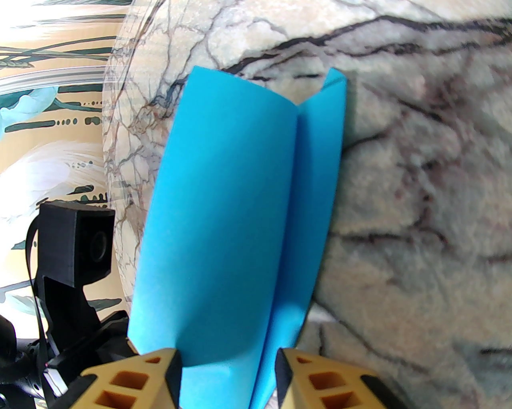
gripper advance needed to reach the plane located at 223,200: 0.010m
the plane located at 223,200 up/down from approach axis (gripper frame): 0.052m up
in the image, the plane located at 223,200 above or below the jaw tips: above
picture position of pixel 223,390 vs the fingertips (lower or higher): lower
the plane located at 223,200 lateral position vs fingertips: 0.005m left
